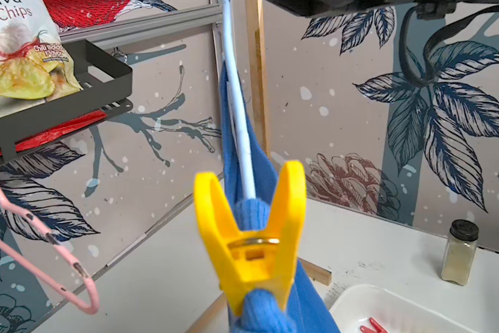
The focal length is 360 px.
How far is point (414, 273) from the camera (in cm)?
68.1
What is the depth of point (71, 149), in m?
0.698
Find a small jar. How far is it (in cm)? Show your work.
Location: (463, 236)
Endpoints: (454, 282), (466, 220)
Span in pixels = √((466 − 454)² + (282 − 220)²) = 63 px
Physical span ≈ 11.0 cm
Distance = focal length × physical span ÷ span in pixels = 360 × 11.0 ÷ 63 = 62.9 cm
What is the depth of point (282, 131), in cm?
96.7
